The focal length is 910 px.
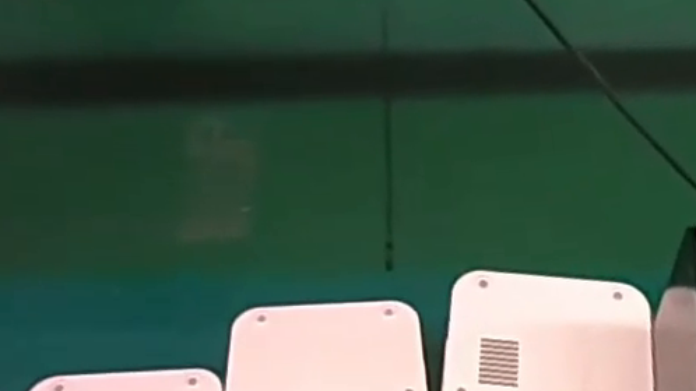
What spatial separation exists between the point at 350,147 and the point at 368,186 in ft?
0.119

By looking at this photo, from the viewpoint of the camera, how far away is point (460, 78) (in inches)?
27.88

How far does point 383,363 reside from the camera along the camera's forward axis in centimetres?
45.6

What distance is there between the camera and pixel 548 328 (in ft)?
1.495

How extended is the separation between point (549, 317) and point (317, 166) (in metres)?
0.225

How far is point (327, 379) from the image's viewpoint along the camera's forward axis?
0.451 m

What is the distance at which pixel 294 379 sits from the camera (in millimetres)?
453

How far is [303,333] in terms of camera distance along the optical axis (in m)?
0.474

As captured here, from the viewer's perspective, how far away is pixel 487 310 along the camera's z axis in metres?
0.464

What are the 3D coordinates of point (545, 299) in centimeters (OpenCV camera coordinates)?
(10.0, 5.2, 46.5)

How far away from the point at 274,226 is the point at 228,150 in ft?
0.236

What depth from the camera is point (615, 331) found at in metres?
0.452

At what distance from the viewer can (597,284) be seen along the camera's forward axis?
46.8 cm

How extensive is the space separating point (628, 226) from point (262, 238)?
0.259 metres

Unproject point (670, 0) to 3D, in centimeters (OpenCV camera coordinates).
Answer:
(29.8, -18.0, 83.8)

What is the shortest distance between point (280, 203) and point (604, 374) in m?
0.257

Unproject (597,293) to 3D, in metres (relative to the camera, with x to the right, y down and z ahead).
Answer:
(0.126, 0.050, 0.465)
